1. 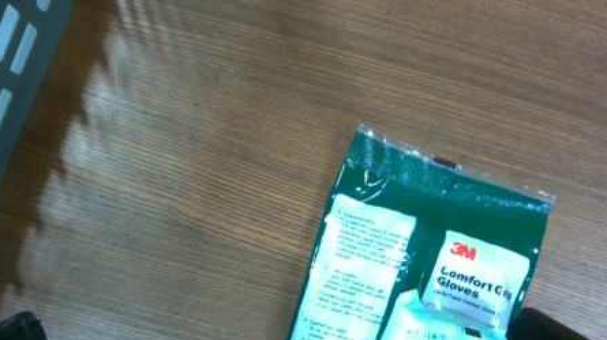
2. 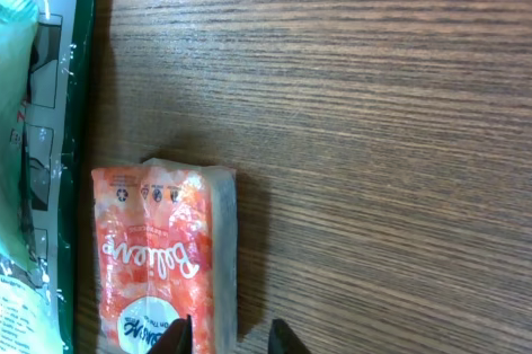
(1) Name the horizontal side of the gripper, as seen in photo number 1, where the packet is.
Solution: Right
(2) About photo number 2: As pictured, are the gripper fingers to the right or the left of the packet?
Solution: Right
